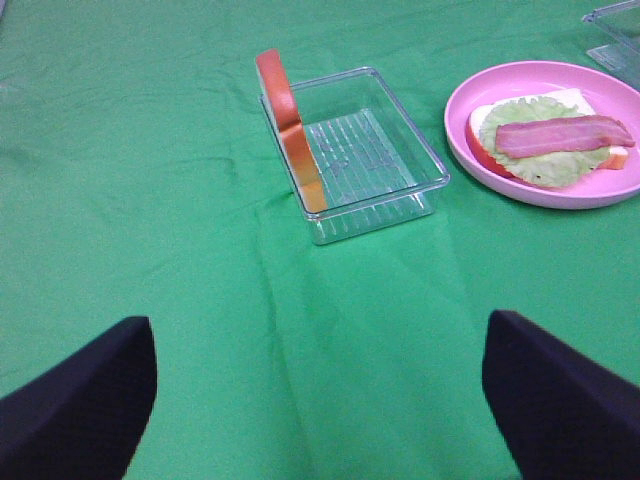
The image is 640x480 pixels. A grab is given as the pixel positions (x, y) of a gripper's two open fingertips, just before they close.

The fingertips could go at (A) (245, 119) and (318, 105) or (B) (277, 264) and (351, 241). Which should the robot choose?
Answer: A

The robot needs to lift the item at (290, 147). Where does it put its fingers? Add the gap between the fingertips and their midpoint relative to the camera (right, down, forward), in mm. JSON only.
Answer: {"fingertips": [[248, 84], [296, 81]], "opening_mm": 42, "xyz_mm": [-40, -119, 433]}

